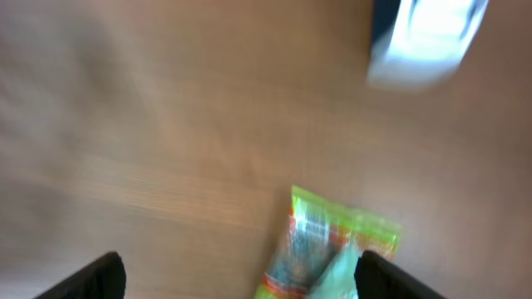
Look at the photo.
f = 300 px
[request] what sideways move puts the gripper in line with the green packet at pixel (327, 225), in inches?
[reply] Right by 3.7 inches.
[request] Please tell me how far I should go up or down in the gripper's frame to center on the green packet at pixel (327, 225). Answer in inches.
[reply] Down by 5.2 inches.
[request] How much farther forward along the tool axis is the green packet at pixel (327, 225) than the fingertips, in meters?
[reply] 0.190 meters.
